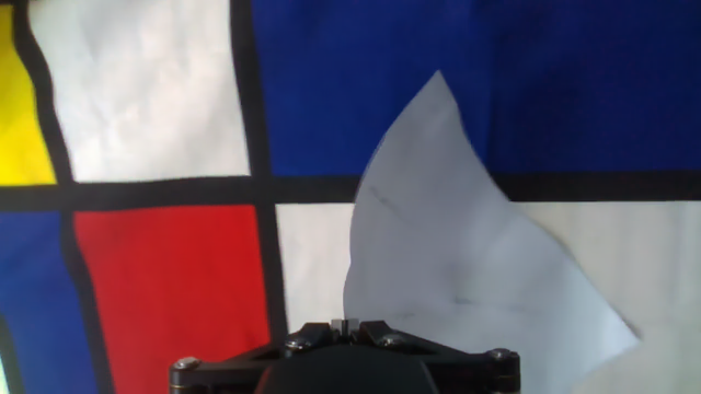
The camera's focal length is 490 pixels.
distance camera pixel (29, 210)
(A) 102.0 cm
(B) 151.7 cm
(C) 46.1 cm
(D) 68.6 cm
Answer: C
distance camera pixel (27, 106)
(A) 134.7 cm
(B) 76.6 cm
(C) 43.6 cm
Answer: C
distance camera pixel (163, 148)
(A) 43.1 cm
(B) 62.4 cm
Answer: A
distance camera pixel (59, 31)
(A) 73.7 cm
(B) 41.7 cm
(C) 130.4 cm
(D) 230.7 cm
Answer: B
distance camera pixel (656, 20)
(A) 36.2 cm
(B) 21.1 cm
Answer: A
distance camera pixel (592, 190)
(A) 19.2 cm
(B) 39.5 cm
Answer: B
